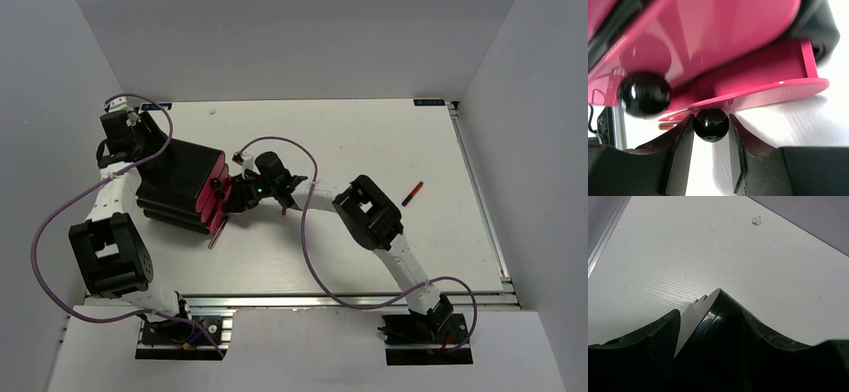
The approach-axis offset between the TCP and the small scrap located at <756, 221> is 31.3 cm.
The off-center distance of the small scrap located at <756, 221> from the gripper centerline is 10.6 cm to the right.
